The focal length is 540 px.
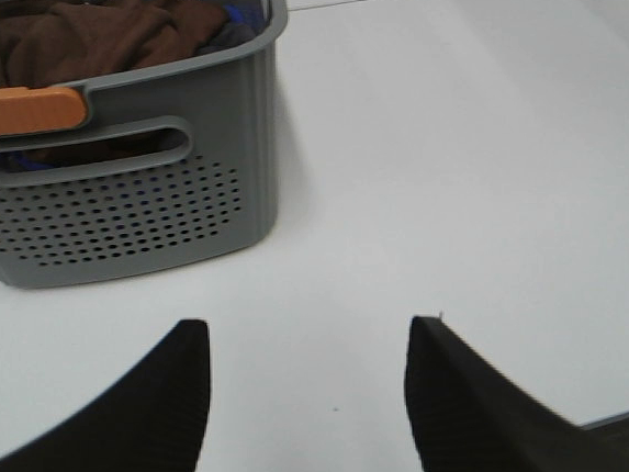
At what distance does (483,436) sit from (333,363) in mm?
321

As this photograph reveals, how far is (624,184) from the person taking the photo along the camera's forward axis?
503 mm

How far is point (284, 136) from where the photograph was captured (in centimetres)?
54.7

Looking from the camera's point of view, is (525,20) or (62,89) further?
(525,20)

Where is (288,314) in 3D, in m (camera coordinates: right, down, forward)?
(-0.020, 0.060, 0.419)

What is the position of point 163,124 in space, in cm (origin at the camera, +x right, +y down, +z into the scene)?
(-8.8, -6.5, 31.2)

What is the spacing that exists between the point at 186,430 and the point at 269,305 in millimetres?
324

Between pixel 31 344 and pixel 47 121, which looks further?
pixel 31 344

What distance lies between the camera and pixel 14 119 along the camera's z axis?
28.3 cm

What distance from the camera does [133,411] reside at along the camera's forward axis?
0.081m

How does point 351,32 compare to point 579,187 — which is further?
point 351,32

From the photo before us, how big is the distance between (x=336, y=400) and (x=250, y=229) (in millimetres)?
147

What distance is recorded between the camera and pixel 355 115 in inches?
22.30

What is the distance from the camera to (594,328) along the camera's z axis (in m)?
0.412

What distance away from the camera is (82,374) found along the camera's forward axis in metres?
0.389

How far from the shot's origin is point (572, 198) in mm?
493

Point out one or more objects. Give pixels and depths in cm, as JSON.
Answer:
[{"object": "towel", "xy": [90, 35], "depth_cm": 40.7}, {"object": "grey basket", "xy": [123, 210], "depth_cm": 36.8}]

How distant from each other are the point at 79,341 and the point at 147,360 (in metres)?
0.344
